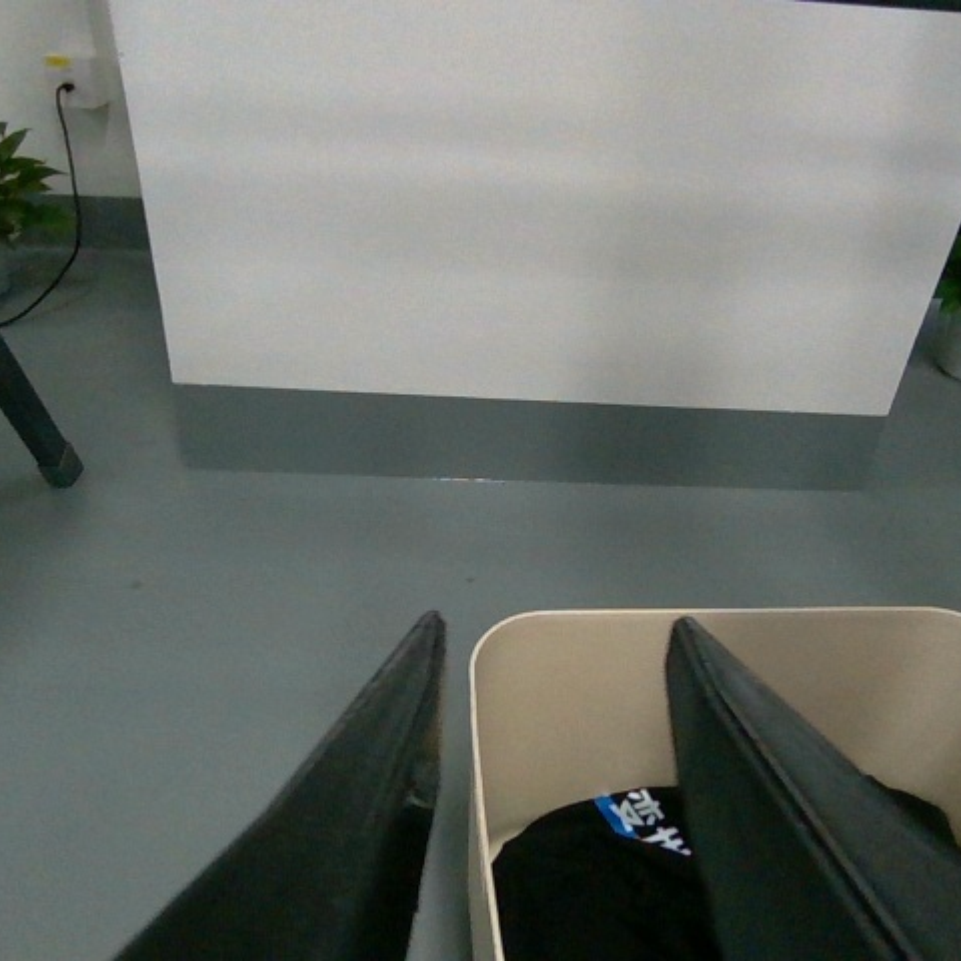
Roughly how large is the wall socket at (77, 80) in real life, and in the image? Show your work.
Real size: about 9.6 cm
Endpoints: (49, 80), (103, 80)
Apparent size = 103 - 49 = 54 px
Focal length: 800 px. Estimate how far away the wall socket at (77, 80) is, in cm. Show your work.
Depth = focal length * real size / apparent size = 800 * 9.6 / 54 = 142.2 cm
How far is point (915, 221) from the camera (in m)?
0.905
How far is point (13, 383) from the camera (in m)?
0.853
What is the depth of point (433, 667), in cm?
8.9
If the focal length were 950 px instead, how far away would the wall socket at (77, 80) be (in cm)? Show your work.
Depth = focal length * real size / apparent size = 950 * 9.6 / 54 = 168.9 cm
